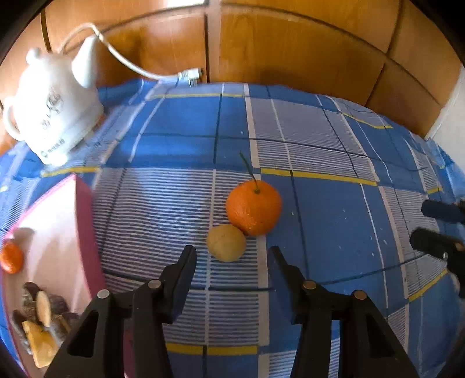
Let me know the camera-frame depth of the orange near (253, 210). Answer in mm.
118 millimetres
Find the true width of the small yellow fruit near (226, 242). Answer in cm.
2.7 centimetres
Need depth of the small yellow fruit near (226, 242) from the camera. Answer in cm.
11.4 centimetres
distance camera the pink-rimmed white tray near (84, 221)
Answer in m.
0.114 metres
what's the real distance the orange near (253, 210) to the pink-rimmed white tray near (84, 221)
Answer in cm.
14.0 centimetres
